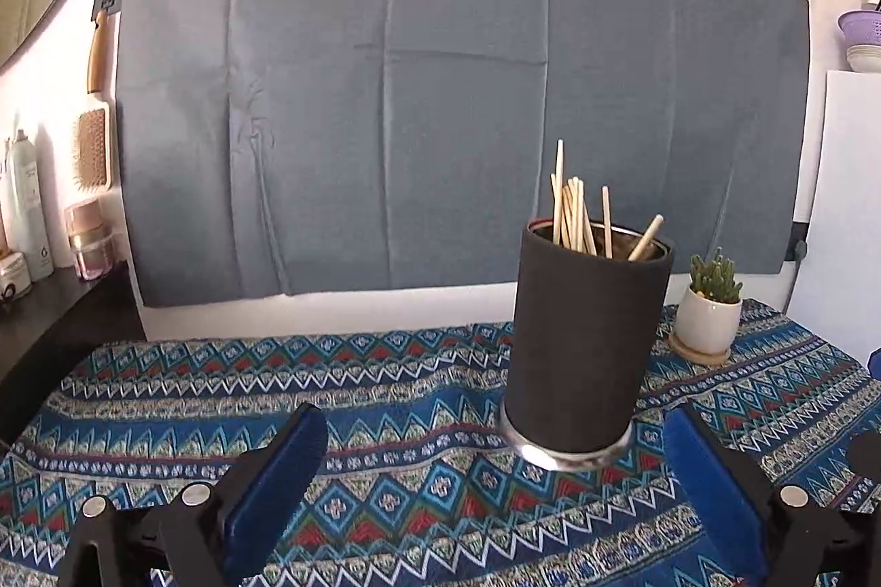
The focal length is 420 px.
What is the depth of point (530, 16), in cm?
45.4
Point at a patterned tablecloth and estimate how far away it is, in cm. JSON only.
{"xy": [371, 534], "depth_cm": 22.4}
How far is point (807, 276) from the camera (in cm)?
74.8
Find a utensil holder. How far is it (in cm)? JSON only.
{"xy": [583, 347], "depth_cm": 26.0}
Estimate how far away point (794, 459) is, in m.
0.28
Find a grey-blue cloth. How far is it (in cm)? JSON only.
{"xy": [453, 119], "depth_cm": 48.4}
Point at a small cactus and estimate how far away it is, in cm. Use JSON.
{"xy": [709, 310], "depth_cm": 42.3}
